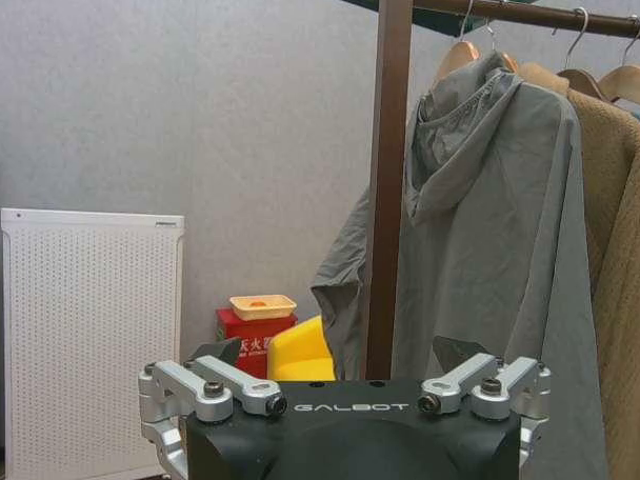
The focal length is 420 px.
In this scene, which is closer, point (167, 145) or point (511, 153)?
point (511, 153)

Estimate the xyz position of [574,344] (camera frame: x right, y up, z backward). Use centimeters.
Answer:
(21.9, -9.0, -35.5)

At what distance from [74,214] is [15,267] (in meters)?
0.252

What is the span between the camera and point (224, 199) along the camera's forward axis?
1.985 metres

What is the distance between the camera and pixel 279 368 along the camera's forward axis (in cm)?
192.4

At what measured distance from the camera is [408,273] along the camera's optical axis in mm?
615

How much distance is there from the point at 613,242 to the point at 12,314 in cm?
163.6

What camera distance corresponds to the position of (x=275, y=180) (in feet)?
6.866

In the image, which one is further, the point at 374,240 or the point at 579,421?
the point at 374,240

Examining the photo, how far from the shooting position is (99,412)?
4.969ft

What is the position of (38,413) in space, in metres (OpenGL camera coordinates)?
(-0.991, -0.610, -1.424)

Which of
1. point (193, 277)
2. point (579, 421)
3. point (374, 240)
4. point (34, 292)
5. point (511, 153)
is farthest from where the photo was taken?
point (193, 277)

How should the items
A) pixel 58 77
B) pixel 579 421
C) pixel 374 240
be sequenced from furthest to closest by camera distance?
pixel 58 77
pixel 374 240
pixel 579 421

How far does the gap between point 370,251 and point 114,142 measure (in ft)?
5.075

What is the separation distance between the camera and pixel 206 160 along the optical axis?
1931mm

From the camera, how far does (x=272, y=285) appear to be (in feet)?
7.007

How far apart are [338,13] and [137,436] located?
2.155m

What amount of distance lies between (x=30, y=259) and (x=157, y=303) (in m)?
0.442

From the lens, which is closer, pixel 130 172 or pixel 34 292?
pixel 34 292

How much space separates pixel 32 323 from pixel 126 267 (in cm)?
35.1

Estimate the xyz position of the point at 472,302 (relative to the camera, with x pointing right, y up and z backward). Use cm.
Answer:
(18.0, -7.4, -48.9)

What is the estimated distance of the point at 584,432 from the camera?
34.7 cm

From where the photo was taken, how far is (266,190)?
2077 mm
